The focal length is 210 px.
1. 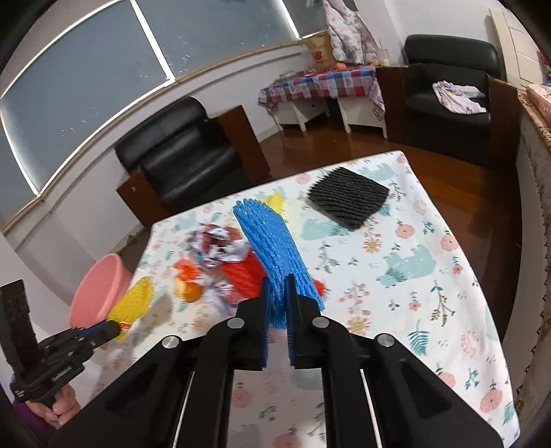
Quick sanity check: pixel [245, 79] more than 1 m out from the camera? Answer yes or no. Yes
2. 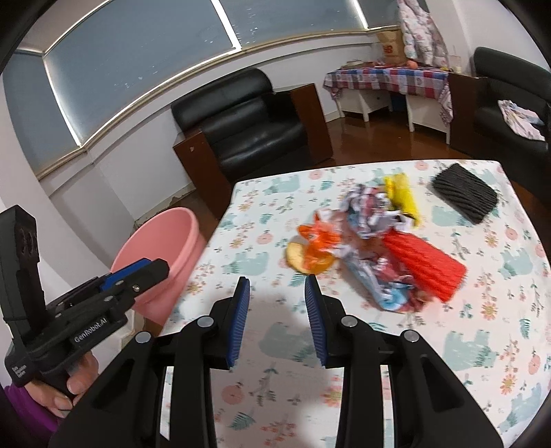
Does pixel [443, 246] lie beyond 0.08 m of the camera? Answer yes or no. Yes
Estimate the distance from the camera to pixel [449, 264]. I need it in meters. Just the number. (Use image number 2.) 0.14
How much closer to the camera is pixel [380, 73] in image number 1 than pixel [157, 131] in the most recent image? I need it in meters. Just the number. 0.53
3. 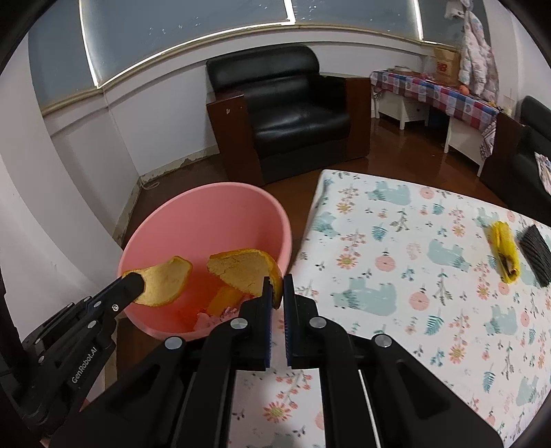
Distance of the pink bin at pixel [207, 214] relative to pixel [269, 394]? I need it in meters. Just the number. 0.27
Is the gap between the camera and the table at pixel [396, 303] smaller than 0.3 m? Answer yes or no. Yes
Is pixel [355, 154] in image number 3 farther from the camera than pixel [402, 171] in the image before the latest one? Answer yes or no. Yes
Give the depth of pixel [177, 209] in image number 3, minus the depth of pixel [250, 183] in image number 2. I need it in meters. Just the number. -0.11
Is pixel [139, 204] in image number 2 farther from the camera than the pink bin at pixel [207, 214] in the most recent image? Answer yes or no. Yes
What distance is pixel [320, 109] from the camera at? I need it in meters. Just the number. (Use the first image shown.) 1.97
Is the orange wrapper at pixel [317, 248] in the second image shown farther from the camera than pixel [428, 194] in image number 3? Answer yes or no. No
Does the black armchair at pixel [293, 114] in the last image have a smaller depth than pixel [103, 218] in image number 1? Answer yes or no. Yes
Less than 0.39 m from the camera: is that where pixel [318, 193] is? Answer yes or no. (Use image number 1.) Yes
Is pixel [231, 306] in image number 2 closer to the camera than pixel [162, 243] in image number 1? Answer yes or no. Yes
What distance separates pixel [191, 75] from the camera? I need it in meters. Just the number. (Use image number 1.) 1.40
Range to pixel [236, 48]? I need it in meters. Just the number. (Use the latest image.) 1.13
